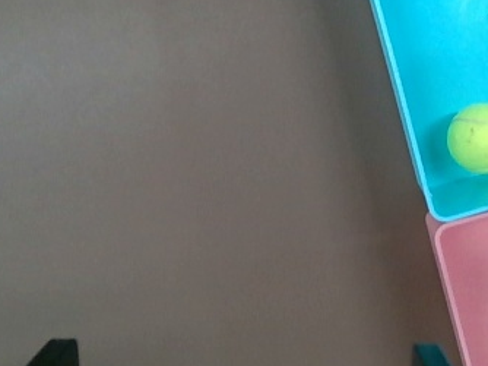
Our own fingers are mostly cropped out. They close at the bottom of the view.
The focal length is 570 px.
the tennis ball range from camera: 51.2 cm.
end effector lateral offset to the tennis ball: 19.1 cm to the right.
